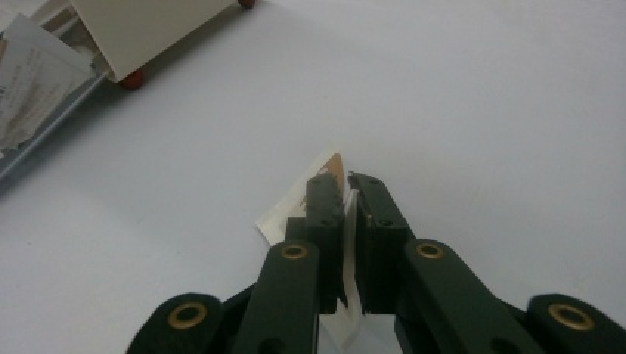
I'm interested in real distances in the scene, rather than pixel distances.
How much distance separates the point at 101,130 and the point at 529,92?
257 mm

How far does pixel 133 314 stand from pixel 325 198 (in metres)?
0.094

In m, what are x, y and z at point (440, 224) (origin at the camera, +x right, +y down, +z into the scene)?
(0.057, 0.022, 0.144)

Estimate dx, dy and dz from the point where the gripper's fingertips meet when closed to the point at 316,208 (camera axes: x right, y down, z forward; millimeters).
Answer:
(-8, 2, -25)

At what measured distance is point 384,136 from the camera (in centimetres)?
17.6

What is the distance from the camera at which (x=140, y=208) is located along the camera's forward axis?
0.153 metres

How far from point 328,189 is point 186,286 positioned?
77 millimetres

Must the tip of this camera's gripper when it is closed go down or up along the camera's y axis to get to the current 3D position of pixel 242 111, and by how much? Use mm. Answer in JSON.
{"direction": "up", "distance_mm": 46}

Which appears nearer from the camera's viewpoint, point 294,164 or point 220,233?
point 220,233

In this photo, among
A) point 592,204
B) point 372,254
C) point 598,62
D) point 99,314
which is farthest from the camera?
point 598,62

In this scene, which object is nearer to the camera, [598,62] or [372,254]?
[372,254]

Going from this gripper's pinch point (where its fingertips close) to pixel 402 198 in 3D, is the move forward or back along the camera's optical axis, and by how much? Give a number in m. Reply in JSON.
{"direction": "forward", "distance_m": 0.040}

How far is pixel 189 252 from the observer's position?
0.457 ft

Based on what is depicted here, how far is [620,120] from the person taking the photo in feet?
0.587

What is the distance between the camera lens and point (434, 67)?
212mm

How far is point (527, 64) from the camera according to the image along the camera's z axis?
21.1 centimetres

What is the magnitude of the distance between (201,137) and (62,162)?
75 millimetres

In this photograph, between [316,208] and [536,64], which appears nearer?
[316,208]

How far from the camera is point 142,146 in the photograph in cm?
17.7

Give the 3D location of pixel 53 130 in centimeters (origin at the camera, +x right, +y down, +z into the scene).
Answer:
(-15.1, -2.7, 18.6)

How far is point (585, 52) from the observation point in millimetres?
217

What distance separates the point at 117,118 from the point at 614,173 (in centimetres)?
27.1

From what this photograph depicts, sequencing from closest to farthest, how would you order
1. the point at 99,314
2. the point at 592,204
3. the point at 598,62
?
the point at 99,314 < the point at 592,204 < the point at 598,62

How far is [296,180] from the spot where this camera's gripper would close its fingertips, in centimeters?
5.1

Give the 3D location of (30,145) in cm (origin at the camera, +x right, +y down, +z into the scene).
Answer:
(-14.3, -1.6, 16.2)

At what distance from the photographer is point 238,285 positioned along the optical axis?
13.0cm
